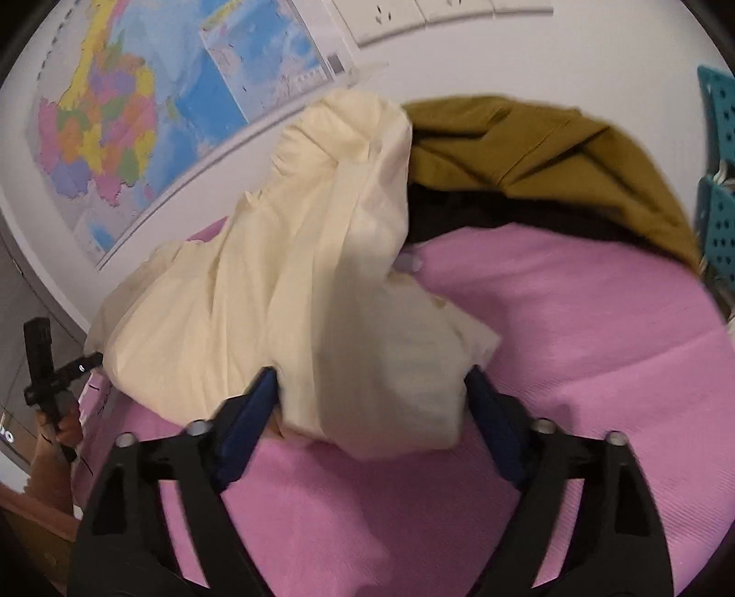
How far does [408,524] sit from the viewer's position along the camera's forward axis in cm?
9.3

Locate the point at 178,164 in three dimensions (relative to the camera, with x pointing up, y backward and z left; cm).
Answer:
(22.4, -36.2, 32.3)

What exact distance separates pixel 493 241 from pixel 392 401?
5.73 inches

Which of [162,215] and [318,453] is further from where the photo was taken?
[162,215]

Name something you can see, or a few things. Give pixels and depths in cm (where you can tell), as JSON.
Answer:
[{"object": "map", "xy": [137, 115]}, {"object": "olive-brown garment", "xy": [551, 151], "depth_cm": 12.8}]

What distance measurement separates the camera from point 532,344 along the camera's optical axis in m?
0.128

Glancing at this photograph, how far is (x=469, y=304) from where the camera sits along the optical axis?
16.4cm

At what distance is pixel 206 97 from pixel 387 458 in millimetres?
463

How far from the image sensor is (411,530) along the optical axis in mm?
90

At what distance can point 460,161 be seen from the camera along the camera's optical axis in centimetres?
18.0

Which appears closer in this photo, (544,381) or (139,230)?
(544,381)

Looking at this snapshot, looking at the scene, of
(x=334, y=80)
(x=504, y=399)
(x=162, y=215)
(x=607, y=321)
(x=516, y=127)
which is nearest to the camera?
(x=504, y=399)

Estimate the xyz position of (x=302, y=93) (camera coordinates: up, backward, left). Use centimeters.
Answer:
(25.7, -28.5, 8.5)

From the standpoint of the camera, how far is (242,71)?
25.7 centimetres

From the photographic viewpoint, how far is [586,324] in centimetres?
11.7

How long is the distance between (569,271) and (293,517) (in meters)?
0.211

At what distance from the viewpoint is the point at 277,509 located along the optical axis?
11.6cm
